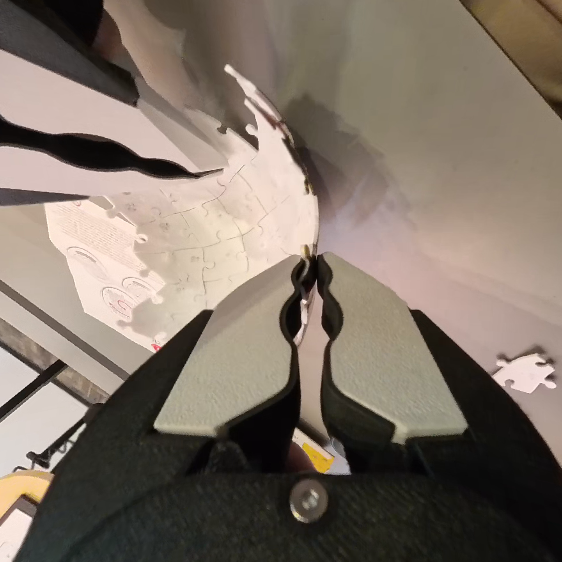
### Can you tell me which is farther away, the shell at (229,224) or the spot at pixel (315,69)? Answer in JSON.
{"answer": "shell at (229,224)"}

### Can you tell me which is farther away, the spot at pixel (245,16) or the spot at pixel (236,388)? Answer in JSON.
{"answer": "spot at pixel (245,16)"}

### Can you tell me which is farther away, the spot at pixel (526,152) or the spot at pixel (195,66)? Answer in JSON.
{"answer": "spot at pixel (195,66)"}

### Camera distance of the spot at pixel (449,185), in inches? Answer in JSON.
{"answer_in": 5.5}

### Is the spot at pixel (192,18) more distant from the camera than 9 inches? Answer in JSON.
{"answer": false}

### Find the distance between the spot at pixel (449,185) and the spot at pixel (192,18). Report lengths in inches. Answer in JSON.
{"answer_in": 5.7}

